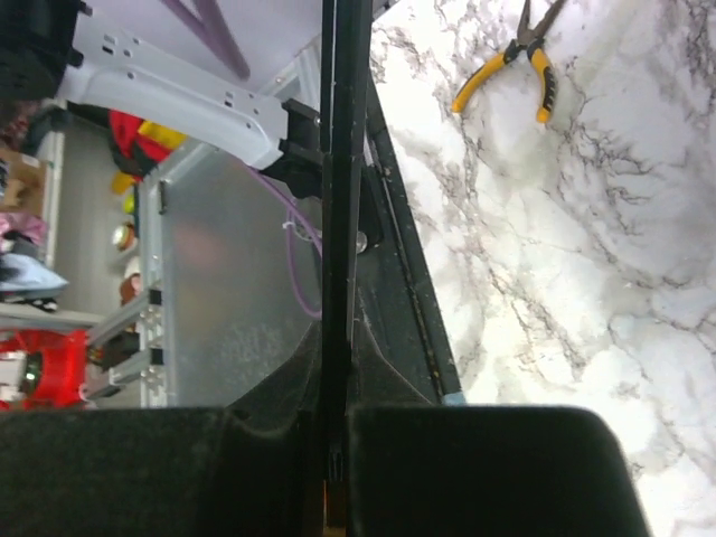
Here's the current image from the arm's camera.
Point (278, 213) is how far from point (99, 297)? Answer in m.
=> 1.923 m
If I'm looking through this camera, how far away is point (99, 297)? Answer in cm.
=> 217.5 cm
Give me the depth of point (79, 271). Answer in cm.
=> 215.5 cm
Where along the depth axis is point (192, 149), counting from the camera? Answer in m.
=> 0.874 m
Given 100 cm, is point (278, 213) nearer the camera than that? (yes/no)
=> Yes
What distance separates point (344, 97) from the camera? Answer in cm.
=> 7.2 cm
